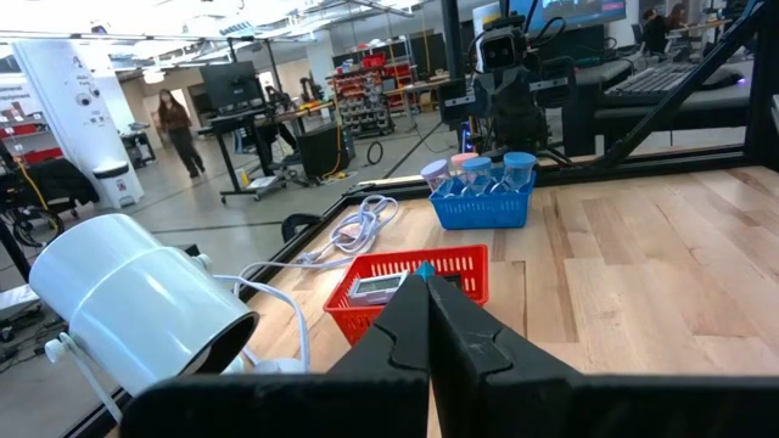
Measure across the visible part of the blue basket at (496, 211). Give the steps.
Actual size ≈ 13.8 cm
Edge pixels: (439, 219), (529, 199)
Size in pixels = √((529 - 439)² + (219 - 199)²) = 92 px
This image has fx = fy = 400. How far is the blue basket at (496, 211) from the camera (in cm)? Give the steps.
Depth = focal length · actual size / size in pixels = 400 · 13.8 / 92 = 60.0 cm
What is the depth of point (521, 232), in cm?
56.6
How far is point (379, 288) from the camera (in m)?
0.406
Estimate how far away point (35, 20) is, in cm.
404.0
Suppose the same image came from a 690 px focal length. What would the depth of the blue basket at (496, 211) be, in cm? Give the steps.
Depth = focal length · actual size / size in pixels = 690 · 13.8 / 92 = 103.5 cm
